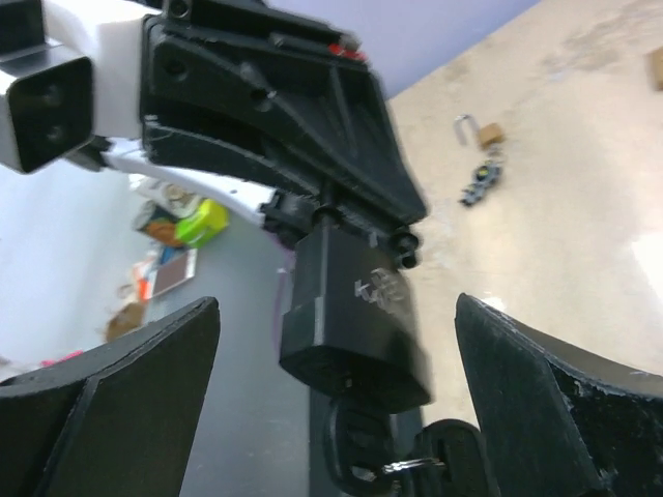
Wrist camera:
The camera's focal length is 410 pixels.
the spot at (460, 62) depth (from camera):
62 cm.
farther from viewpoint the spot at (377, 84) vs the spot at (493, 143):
The spot at (493, 143).
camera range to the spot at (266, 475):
50 cm.
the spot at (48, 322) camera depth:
212 cm.
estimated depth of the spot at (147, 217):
84 cm.
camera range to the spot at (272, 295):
65 cm.
